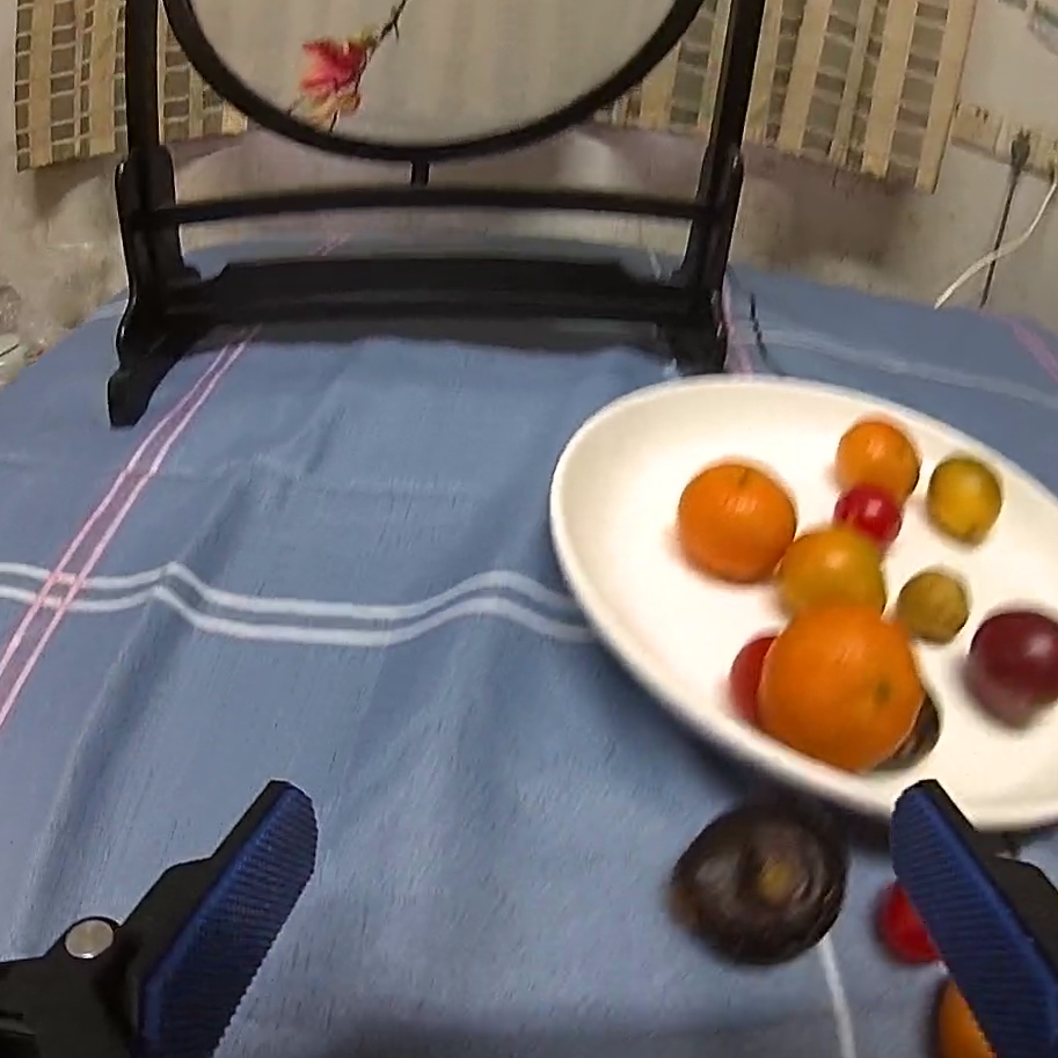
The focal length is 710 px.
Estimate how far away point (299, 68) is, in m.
0.28
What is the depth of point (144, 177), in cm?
29.3
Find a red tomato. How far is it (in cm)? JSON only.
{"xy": [866, 506], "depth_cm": 27.9}
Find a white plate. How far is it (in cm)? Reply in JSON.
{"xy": [666, 621], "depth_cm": 24.9}
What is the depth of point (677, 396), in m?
0.32
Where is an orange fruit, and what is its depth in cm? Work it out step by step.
Pixel: (737, 517)
Edge pixels: (736, 462), (736, 582)
Span in the image = 582 − 462 = 120 px
True span ≈ 4.4 cm
Distance = focal length × true span / span in the image = 710 × 4.4 / 120 = 26.0 cm
